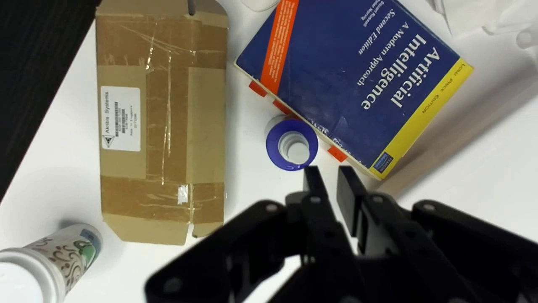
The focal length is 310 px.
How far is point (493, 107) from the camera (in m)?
0.398
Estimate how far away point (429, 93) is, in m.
0.394
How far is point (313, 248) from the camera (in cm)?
9.2
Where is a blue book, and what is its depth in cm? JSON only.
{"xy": [346, 58], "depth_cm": 38.3}
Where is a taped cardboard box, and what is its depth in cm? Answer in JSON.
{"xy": [161, 45], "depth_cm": 34.8}
